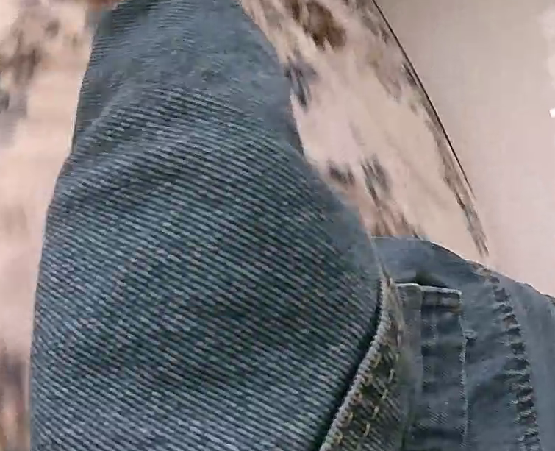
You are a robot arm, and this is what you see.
Estimate the camera's range to the spot at (381, 143). Reply in plain English.
=> It's 56.0 cm away.
camera to the spot at (531, 60) distance pls
Reply in plain English.
=> It's 64.0 cm away.
Report the depth value at the spot at (76, 34). Reply in plain English.
=> 37.8 cm.
Which has the larger depth value, the spot at (45, 26) or the spot at (400, 62)? Reply in plain English.
=> The more distant is the spot at (400, 62).
the spot at (434, 49) further than 200 cm from cam
True or false?
=> false
